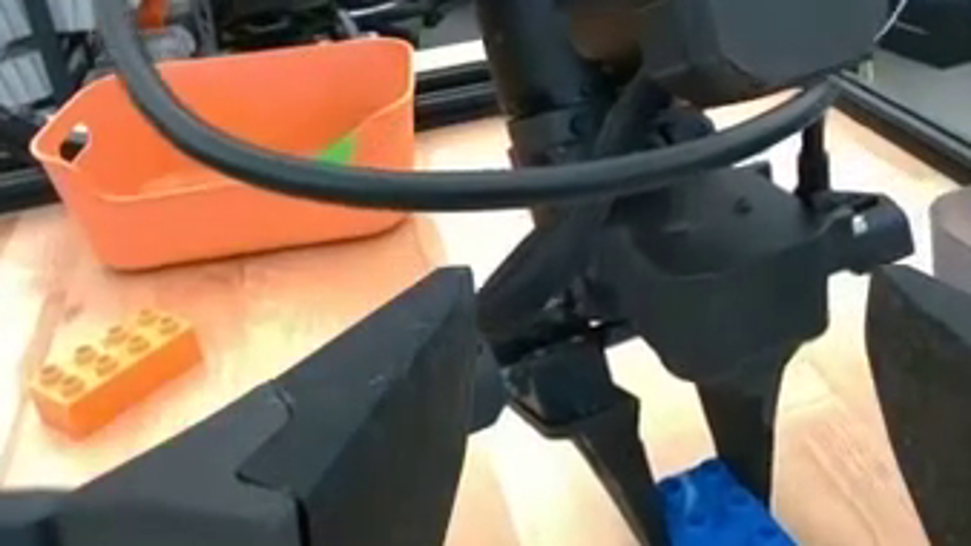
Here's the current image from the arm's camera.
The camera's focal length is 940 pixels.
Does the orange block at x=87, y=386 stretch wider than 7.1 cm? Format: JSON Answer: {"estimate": false}
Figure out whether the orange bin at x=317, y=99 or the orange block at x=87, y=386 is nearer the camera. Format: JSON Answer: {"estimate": "orange block"}
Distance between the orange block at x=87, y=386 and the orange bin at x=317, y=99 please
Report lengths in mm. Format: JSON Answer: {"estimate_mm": 232}
